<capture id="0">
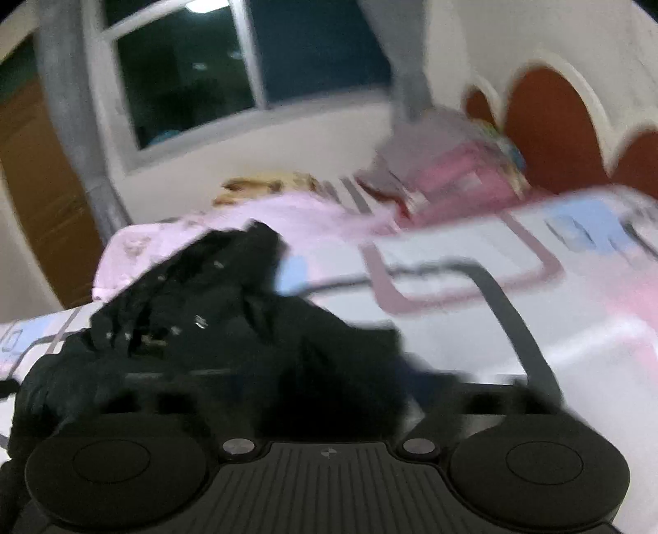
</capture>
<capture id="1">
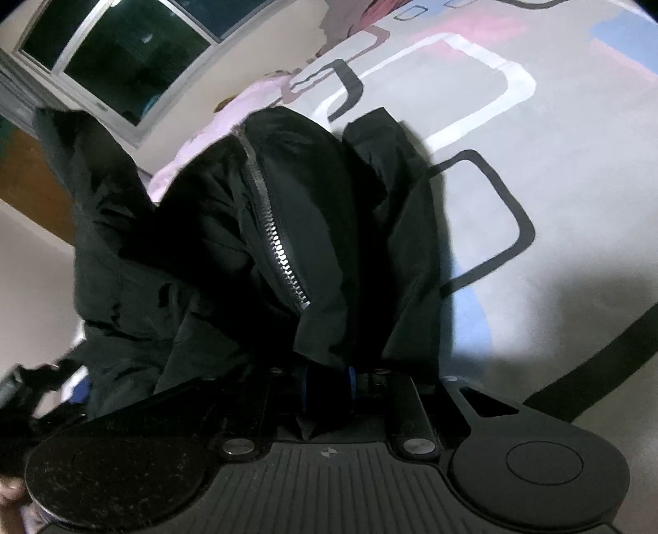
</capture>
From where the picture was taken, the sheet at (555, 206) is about 153 millimetres away.
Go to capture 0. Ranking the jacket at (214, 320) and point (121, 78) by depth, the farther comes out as point (121, 78).
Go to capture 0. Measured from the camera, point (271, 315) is 298 millimetres away.
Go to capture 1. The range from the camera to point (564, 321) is 129 millimetres.
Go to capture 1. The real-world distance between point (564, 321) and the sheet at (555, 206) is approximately 77 millimetres.
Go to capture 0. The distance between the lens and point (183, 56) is 1235 millimetres.
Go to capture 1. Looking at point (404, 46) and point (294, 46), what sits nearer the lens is point (404, 46).
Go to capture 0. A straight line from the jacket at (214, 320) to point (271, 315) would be 63 millimetres long.
